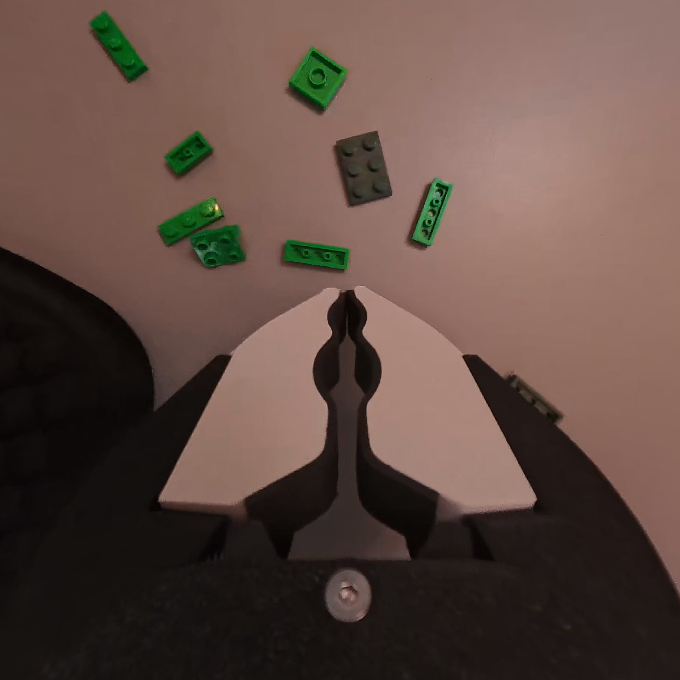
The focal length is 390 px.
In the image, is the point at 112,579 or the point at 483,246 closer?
the point at 112,579

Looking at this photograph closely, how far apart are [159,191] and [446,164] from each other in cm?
11.1

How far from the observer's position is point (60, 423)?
0.141m

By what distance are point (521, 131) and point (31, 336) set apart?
0.633 feet

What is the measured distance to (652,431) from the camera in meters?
0.156

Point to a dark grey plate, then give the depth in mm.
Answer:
(363,167), 145 mm

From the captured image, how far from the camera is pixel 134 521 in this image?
0.064 metres

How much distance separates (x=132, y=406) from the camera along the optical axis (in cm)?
14.8

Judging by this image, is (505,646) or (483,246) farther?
(483,246)

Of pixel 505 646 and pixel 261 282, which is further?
pixel 261 282

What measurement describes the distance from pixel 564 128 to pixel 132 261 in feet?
0.572

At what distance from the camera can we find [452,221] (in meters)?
0.149

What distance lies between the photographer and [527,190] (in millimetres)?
147

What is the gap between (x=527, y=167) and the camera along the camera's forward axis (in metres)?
0.146

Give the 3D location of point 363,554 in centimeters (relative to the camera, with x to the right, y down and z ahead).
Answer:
(1.0, 8.5, 16.5)

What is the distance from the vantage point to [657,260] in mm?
149

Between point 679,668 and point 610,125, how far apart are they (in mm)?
167

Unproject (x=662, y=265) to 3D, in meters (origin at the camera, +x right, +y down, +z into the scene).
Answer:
(0.127, -0.030, 0.149)
